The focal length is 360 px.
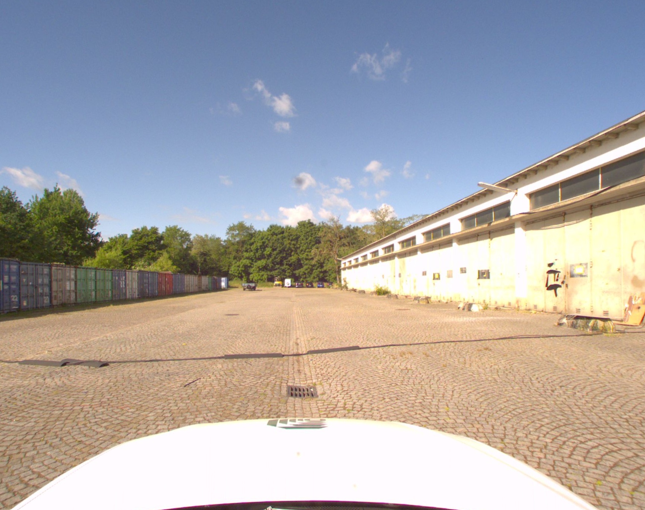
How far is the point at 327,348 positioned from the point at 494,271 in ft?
43.0

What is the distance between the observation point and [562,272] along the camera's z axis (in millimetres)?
13812

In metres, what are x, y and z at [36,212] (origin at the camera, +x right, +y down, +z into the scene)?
(-40.74, -6.00, 48.23)

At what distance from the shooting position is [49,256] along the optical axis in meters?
44.3

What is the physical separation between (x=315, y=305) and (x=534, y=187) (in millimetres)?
12870

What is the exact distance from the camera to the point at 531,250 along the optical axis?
15.5m

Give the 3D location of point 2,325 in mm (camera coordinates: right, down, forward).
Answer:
(-11056, 2410, 11311)

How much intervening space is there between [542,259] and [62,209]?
5752 centimetres

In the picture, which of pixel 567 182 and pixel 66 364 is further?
pixel 567 182

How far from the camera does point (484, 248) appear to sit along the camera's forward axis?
19143 mm

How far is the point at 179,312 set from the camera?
18.6 meters

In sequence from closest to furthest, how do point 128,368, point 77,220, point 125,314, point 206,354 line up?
point 128,368, point 206,354, point 125,314, point 77,220

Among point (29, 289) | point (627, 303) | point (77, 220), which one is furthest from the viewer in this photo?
point (77, 220)

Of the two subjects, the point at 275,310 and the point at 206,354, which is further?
the point at 275,310

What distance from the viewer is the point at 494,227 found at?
18.0 metres

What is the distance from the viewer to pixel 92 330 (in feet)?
36.1

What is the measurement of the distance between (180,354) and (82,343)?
3.63 m

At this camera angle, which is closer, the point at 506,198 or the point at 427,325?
the point at 427,325

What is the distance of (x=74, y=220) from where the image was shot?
49.3 m

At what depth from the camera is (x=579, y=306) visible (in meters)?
13.0

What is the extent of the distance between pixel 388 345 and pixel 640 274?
800 cm

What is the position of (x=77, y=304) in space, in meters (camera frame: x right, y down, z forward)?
(-15.91, 3.14, 21.78)

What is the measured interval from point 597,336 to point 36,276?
78.0 feet
